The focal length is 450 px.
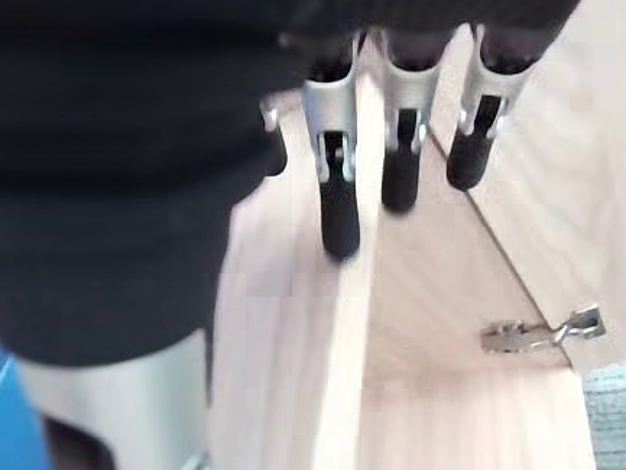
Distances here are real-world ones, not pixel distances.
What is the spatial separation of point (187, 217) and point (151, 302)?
13 mm

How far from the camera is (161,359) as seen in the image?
65 millimetres

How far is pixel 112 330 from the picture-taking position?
0.198ft

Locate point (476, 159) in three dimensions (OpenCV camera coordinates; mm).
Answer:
(56, -25, 162)

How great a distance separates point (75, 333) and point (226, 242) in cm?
2.4

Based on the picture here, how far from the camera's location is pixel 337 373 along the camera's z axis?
0.119 meters

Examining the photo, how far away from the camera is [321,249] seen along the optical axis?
0.149 m

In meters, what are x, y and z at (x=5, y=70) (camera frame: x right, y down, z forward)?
(-0.029, -0.015, 0.046)

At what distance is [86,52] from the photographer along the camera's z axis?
4.7cm

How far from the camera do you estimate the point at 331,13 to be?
0.246 feet

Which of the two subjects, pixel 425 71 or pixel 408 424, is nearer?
pixel 425 71

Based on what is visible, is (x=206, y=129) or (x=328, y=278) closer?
(x=206, y=129)

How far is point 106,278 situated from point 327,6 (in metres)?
0.050

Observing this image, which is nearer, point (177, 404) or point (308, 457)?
point (177, 404)

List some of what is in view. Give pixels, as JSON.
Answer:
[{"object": "metal hinge", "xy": [541, 334]}, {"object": "wood panel", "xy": [340, 405]}]

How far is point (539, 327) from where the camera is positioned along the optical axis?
0.429 metres

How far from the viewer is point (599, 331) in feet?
1.398

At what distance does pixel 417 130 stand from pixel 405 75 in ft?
0.072
